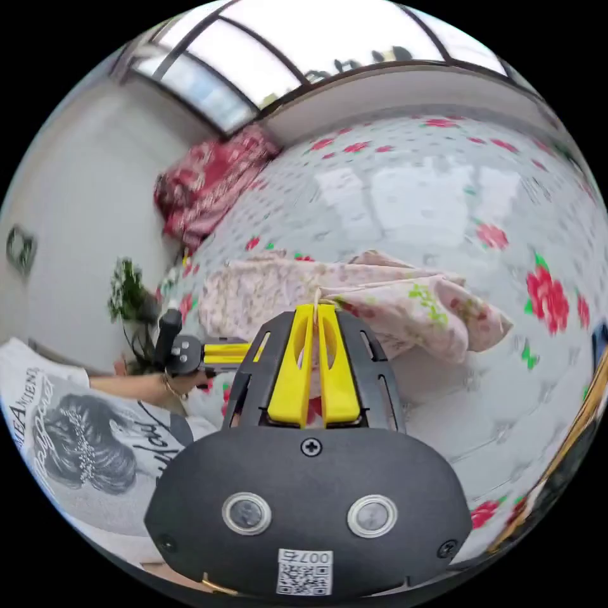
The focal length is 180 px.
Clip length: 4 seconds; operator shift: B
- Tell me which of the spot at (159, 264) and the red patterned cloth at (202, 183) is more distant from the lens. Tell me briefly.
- The spot at (159, 264).
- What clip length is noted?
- The noted clip length is 4 seconds.
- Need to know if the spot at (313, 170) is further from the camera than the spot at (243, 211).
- Nope.
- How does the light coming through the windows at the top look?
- Very bright, nearly white
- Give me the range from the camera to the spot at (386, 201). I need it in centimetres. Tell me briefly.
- About 39.6cm from the camera.
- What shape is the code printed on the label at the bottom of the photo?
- The printed code is square.
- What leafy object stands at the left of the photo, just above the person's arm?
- A green plant
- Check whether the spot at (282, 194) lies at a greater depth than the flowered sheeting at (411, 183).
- Yep.
